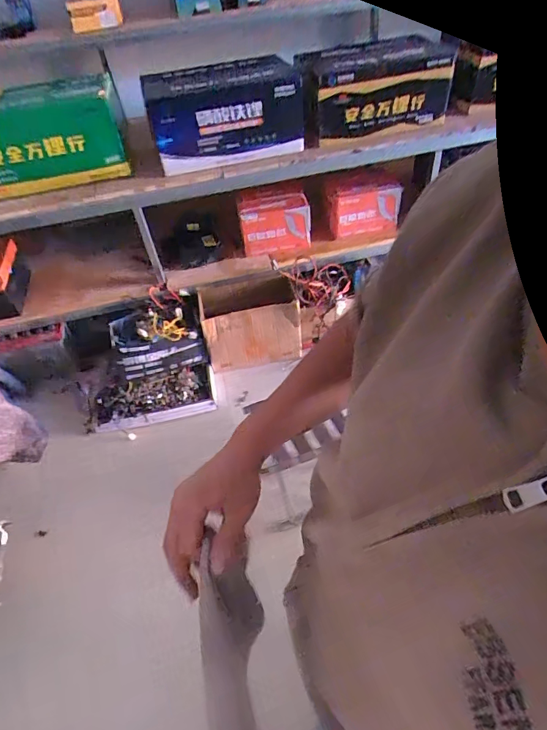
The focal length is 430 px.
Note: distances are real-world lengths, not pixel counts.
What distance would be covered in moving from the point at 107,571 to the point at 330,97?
2060mm

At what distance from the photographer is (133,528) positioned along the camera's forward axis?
1.95 metres

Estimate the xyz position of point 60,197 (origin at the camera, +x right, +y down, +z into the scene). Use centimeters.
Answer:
(-72.9, -57.2, 145.7)

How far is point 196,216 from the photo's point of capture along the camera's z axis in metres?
1.77

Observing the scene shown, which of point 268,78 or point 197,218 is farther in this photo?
point 197,218

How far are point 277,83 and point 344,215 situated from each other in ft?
1.91

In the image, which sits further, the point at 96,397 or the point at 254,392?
the point at 254,392

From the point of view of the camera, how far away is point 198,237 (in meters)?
1.91

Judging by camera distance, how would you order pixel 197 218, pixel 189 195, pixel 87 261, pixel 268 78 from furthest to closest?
pixel 87 261 → pixel 197 218 → pixel 189 195 → pixel 268 78

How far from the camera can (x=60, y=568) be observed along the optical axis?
1735mm

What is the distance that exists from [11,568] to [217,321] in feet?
4.00

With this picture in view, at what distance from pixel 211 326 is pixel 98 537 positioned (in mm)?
1021

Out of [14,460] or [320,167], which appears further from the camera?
[14,460]

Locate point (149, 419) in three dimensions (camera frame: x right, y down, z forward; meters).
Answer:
(-0.542, 0.237, 1.864)

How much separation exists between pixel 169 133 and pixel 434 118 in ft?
3.02

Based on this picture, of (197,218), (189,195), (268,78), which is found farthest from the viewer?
(197,218)

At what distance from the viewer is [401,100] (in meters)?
1.43

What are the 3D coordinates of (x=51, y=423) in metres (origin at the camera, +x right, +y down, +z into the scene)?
(-1.021, 0.269, 1.961)

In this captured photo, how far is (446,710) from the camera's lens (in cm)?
21.9

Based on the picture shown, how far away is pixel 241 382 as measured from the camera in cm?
210.5

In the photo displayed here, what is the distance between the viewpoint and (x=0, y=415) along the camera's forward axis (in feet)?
5.78

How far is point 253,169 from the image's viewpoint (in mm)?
1528

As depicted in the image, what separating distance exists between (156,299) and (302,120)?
938 millimetres
